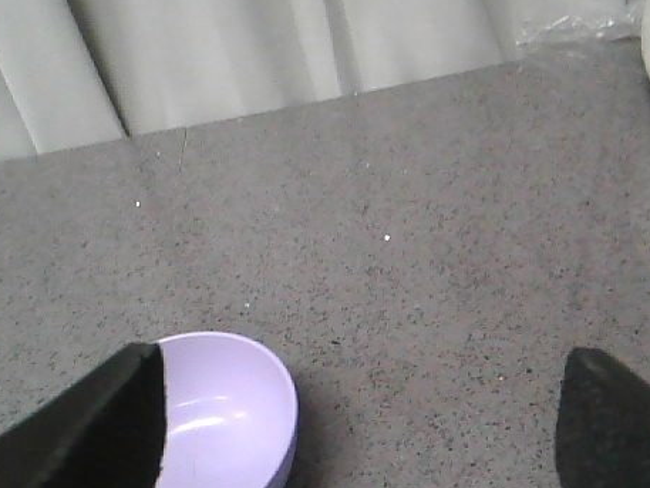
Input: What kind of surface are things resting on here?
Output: They are on a flat, brownish-grey surface covered in small dark and light speckles.
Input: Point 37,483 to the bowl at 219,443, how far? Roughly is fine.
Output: 349 millimetres.
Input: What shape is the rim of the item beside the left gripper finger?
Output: Round
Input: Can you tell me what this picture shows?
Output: A light purple bowl sits partly behind a dark gripper finger on a speckled brownish-grey surface, with pale folded material along the back and another dark finger at the right.
